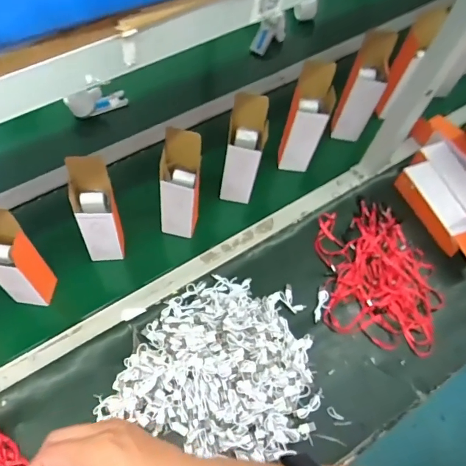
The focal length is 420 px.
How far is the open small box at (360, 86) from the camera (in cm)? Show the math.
Edges: (387, 31), (344, 140)
Real span ≈ 26.0 cm
Apparent span = sqrt((387 - 344)^2 + (140 - 31)^2) = 117 px
Depth = focal length * real span / apparent span = 420 * 26.0 / 117 = 93.3 cm
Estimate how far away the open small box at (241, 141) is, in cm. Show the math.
Edges: (253, 93), (238, 202)
Real span ≈ 21.8 cm
Apparent span = sqrt((253 - 238)^2 + (202 - 93)^2) = 110 px
Depth = focal length * real span / apparent span = 420 * 21.8 / 110 = 83.2 cm
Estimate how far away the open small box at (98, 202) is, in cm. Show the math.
Edges: (80, 156), (107, 261)
Real span ≈ 19.2 cm
Apparent span = sqrt((107 - 80)^2 + (261 - 156)^2) = 108 px
Depth = focal length * real span / apparent span = 420 * 19.2 / 108 = 74.7 cm
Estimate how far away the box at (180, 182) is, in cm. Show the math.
Edges: (181, 129), (177, 236)
Real span ≈ 20.2 cm
Apparent span = sqrt((181 - 177)^2 + (236 - 129)^2) = 107 px
Depth = focal length * real span / apparent span = 420 * 20.2 / 107 = 79.3 cm
